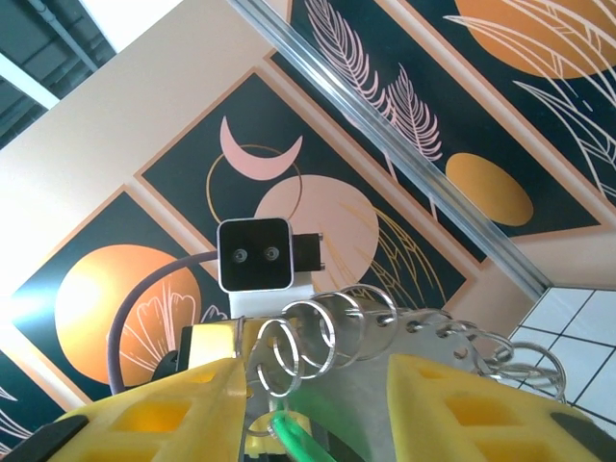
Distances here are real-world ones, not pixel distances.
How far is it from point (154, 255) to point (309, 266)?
22.60 inches

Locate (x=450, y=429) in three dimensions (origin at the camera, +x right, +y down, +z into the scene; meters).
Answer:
(0.022, 0.030, 0.059)

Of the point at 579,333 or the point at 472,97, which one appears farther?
the point at 579,333

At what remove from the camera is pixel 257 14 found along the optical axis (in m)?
0.755

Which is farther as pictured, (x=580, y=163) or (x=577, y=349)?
(x=577, y=349)

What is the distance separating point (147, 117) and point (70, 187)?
19.4cm

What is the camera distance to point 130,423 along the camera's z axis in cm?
6.7

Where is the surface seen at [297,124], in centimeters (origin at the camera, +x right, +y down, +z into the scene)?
(-2.0, -22.4, 77.2)

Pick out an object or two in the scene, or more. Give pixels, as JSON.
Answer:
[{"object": "green key", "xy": [300, 441]}]

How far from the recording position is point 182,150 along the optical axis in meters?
0.741

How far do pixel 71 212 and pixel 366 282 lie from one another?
576 mm

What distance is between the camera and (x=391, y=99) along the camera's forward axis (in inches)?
27.23

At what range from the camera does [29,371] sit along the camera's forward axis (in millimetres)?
673

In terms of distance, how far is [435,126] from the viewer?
2.159 feet

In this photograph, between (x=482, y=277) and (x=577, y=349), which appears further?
(x=482, y=277)

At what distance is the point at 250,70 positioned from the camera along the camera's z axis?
0.770 m

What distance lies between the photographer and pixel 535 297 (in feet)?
2.552

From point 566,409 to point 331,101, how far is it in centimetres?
77.8
